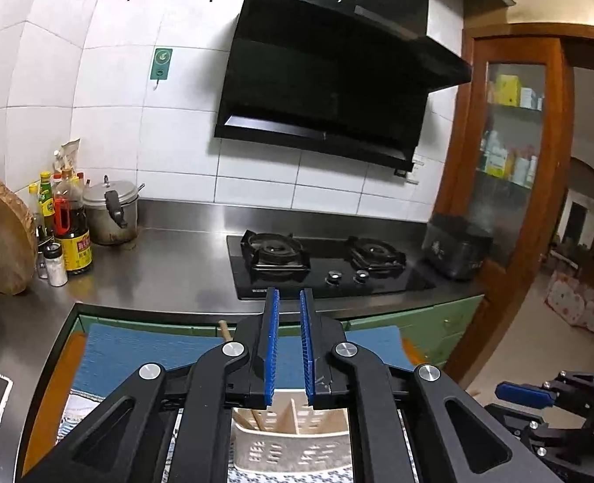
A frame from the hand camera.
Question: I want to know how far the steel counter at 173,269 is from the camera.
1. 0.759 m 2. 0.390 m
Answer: 1

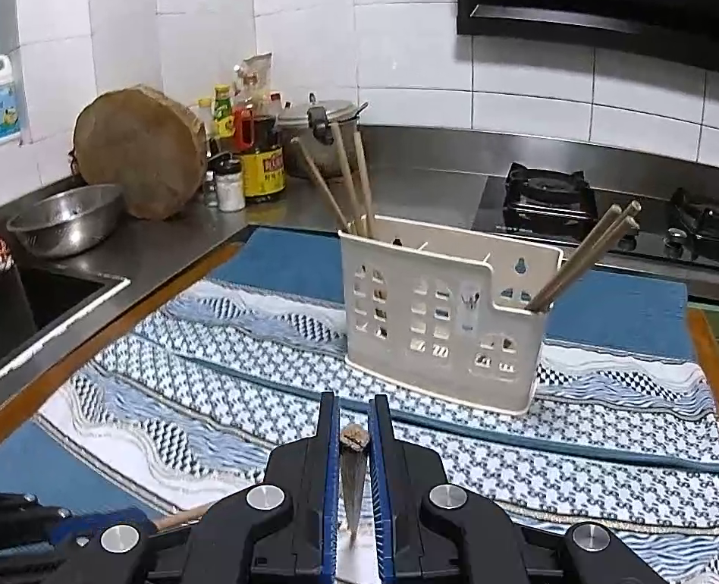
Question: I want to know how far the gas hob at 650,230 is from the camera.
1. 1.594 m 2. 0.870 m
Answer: 2

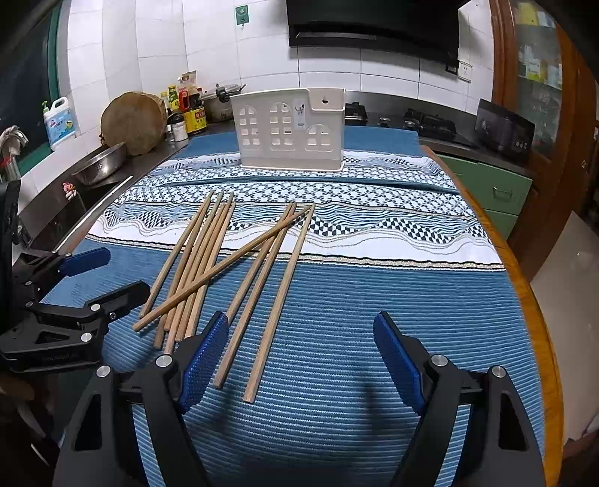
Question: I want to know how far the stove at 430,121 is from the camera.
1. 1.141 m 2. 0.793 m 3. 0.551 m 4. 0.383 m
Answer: 2

